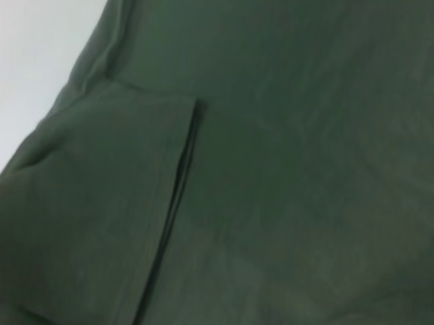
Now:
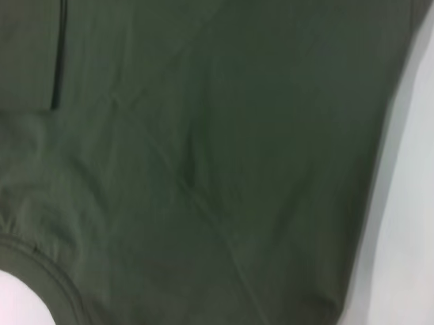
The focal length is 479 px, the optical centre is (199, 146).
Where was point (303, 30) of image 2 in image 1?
out of view
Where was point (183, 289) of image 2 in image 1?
out of view
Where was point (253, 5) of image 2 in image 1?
out of view
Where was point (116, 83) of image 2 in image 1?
out of view
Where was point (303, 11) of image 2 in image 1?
out of view
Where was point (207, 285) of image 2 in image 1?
out of view
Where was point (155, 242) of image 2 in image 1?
out of view
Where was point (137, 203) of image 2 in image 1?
out of view
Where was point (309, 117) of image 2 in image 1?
out of view
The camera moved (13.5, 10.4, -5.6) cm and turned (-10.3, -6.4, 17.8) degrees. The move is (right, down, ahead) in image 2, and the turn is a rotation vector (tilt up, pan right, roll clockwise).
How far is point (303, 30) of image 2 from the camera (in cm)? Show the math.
In image 1: out of view, so can't triangulate
Depth by eye ≈ 27.9 cm
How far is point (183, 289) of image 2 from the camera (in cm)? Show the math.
In image 1: out of view, so can't triangulate
Depth by eye ≈ 29.1 cm
